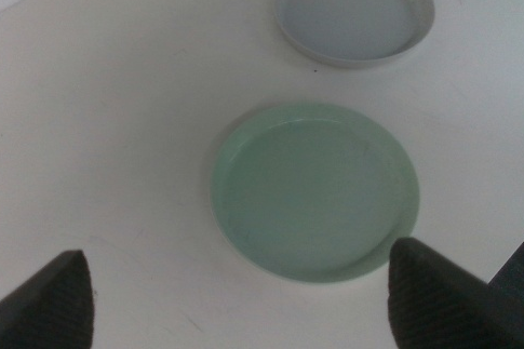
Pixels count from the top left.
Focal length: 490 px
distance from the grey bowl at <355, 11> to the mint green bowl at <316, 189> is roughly 286 millimetres
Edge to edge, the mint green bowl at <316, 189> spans 197 millimetres.
